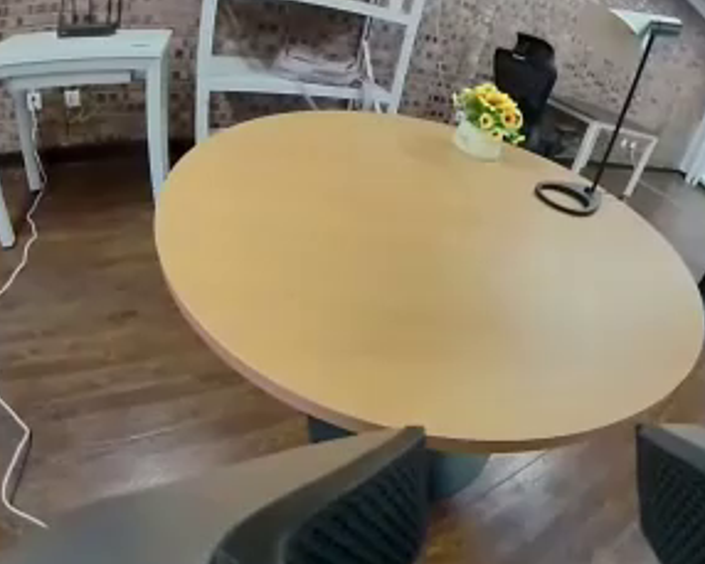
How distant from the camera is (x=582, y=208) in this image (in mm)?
714

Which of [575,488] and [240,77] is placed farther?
[240,77]

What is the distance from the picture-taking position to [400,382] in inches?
13.77

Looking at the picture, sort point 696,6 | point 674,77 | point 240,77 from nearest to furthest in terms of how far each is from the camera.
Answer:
point 240,77, point 696,6, point 674,77

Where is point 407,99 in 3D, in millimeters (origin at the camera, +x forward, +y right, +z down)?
(2595, 335, -1348)

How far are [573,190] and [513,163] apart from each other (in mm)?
192

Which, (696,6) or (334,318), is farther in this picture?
(696,6)

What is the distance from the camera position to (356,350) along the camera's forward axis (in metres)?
0.378

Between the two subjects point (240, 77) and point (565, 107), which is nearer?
point (240, 77)

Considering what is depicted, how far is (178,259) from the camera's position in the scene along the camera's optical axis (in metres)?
0.459

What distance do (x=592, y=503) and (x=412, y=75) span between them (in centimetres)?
273.4

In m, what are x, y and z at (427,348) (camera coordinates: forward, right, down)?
(0.384, 0.074, 0.070)

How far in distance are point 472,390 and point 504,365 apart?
0.052 metres

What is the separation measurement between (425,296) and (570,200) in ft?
1.789

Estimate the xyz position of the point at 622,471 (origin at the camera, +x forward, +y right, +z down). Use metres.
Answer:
(0.984, 0.855, 0.705)

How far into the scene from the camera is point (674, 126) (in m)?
3.692

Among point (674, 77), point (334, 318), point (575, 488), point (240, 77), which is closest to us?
point (334, 318)

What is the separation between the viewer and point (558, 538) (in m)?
0.867

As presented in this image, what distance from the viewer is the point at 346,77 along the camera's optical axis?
1789mm

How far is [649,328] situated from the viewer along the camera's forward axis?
1.347ft

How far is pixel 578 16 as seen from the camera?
2.364 m

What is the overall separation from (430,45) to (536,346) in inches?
104.09

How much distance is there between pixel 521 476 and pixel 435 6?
2.775 metres
